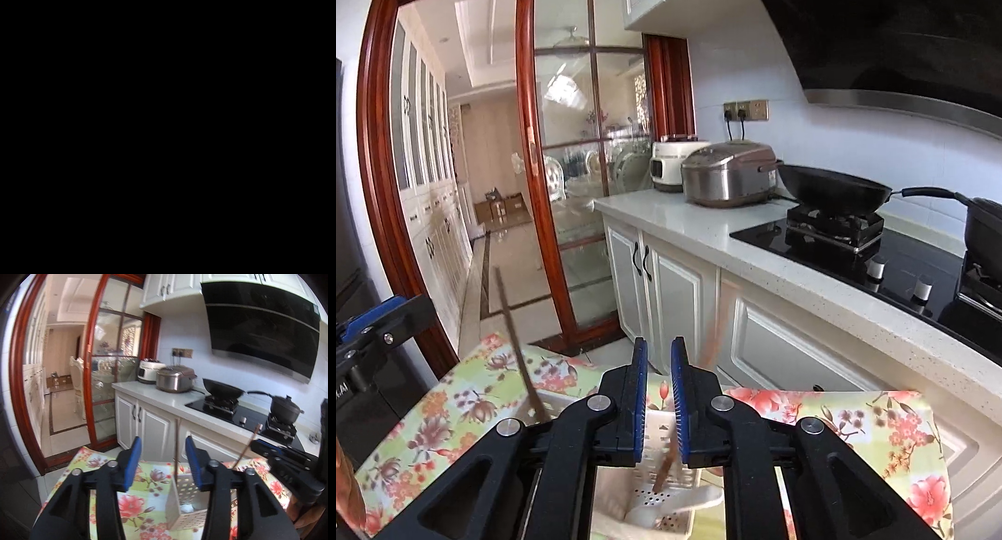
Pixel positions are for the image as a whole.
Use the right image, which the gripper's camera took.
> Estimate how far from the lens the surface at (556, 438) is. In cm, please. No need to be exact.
6 cm
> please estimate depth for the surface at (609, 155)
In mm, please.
1384 mm
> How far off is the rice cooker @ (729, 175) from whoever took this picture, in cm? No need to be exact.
87 cm
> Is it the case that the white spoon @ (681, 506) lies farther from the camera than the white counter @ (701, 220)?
no
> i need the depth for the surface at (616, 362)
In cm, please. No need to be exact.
145 cm
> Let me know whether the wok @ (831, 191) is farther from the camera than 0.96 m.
no
